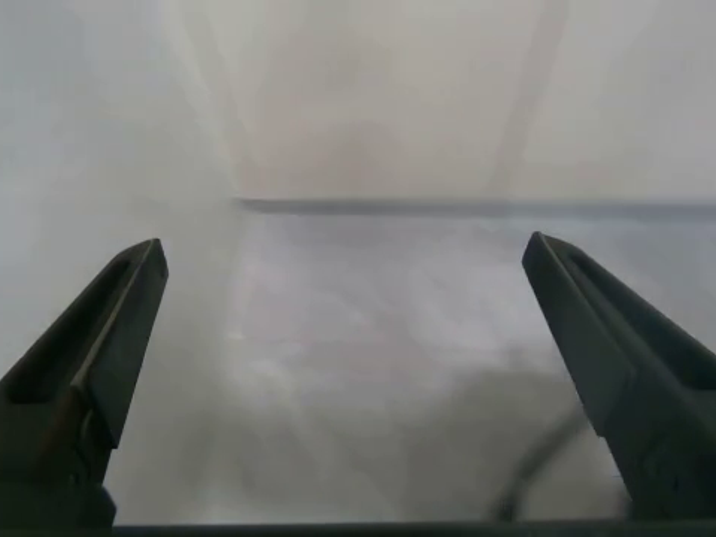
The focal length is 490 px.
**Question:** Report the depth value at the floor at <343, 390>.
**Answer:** It's roughly 79.1 centimetres from the lens.

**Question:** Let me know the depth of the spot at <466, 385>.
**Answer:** 79.6 centimetres, roughly.

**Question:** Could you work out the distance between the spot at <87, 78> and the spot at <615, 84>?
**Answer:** 60.7 centimetres or so.

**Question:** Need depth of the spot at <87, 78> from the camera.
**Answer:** The camera is 42.1 centimetres from the spot at <87, 78>.

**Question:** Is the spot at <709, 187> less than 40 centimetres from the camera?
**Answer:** no

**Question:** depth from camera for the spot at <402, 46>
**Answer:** Depth: 59.1 centimetres.

